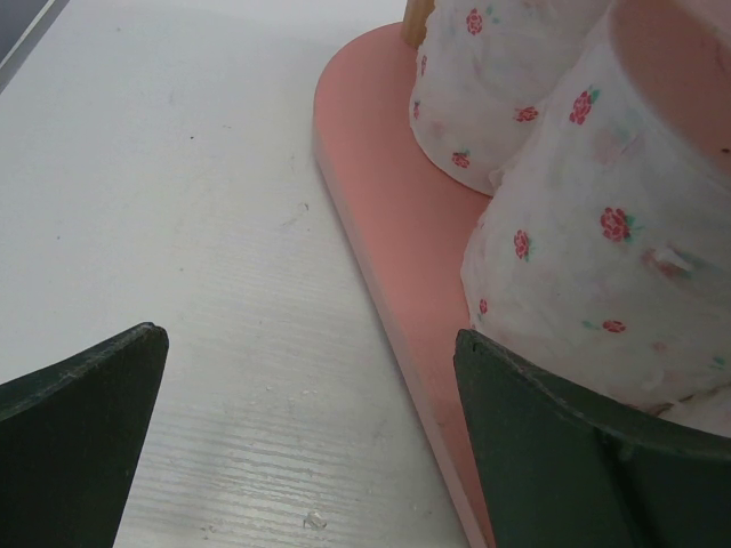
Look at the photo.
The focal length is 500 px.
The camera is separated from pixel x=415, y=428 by 22 cm.
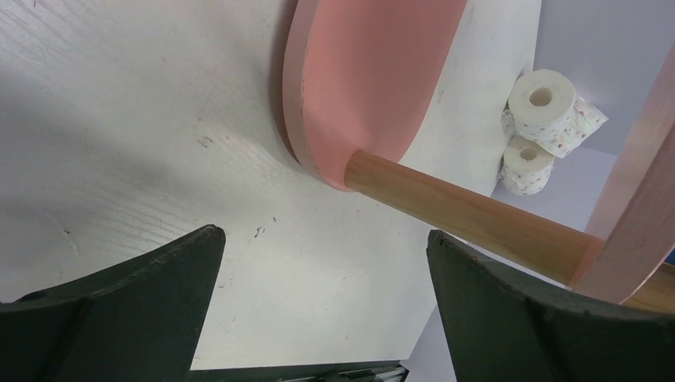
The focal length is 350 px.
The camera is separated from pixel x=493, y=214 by 20 cm.
